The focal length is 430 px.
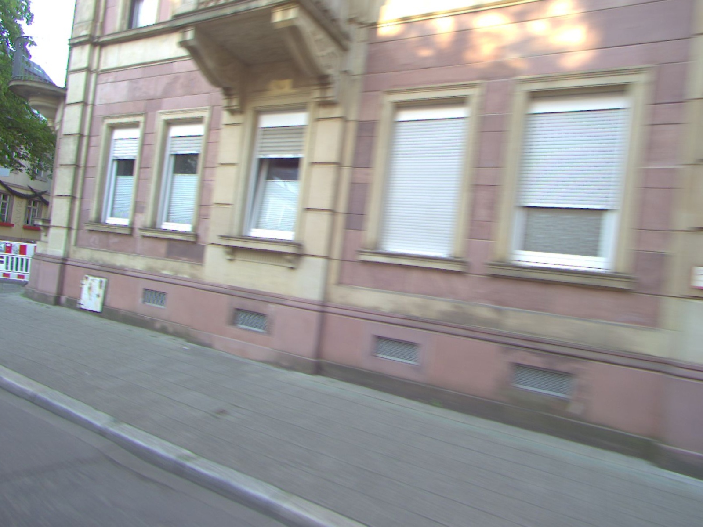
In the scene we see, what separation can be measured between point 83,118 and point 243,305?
5.71 meters

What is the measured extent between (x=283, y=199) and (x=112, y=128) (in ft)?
14.9

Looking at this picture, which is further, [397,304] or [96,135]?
[96,135]

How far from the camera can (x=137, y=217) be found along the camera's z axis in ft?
26.4

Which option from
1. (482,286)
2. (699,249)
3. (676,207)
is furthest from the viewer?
(482,286)

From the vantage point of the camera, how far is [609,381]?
159 inches

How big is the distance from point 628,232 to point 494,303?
4.85ft

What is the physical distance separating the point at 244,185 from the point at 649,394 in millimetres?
5643

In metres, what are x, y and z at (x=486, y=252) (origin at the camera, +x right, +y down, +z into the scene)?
(1.55, -0.12, 4.89)

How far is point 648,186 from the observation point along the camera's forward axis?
13.6ft

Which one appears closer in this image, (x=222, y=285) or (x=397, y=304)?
(x=397, y=304)

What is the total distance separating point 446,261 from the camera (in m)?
5.04

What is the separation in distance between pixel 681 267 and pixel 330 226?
153 inches

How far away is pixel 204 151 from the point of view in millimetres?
7323

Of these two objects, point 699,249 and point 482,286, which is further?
point 482,286

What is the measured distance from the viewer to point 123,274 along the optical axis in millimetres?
7959

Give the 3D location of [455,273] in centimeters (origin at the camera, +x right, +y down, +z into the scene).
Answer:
(122, 11, 501)

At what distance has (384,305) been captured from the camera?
539cm

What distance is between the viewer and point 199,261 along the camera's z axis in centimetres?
720

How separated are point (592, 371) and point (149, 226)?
23.6 feet

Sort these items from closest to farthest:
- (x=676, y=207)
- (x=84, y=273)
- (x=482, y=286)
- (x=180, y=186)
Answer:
(x=676, y=207) → (x=482, y=286) → (x=180, y=186) → (x=84, y=273)

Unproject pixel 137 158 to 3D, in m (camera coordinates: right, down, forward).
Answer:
(-3.87, -1.84, 8.15)

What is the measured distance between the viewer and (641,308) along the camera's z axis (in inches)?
160
